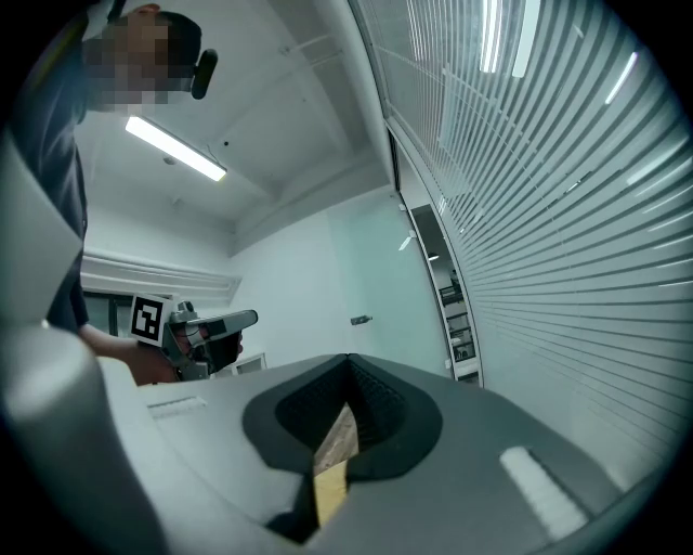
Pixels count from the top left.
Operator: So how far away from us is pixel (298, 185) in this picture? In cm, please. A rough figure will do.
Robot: It's roughly 240cm from the lens.
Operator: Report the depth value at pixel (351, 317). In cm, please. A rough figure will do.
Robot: It's 175cm away.
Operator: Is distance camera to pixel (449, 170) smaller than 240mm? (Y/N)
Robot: N
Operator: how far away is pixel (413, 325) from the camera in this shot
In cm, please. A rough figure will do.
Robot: Somewhere near 153cm.
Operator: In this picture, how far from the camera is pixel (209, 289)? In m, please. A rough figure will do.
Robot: It's roughly 2.29m from the lens.
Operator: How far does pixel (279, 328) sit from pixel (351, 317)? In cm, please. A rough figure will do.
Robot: The distance is about 106cm.
